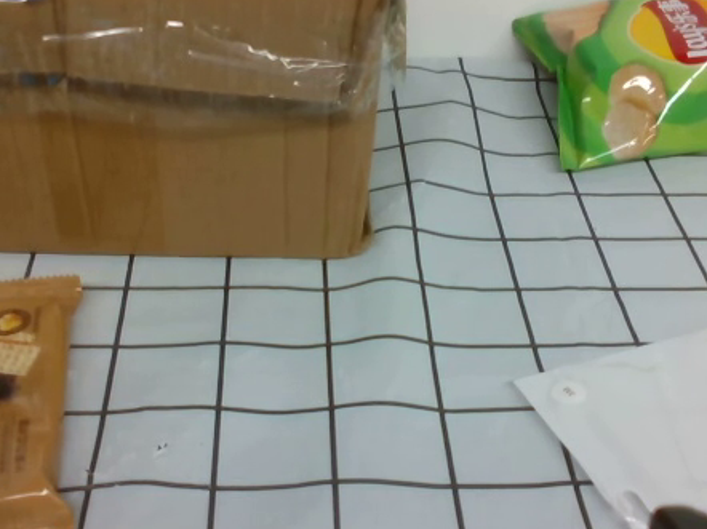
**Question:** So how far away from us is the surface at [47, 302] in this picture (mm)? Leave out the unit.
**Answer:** 420

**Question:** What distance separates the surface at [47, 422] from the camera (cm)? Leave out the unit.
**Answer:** 36.9

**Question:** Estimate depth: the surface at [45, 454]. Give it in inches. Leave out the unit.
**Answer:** 14.1

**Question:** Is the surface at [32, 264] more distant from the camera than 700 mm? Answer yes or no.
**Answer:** no

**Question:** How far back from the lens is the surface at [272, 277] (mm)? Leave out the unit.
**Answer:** 474

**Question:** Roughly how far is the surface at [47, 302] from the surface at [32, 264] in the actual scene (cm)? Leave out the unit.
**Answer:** 5.3

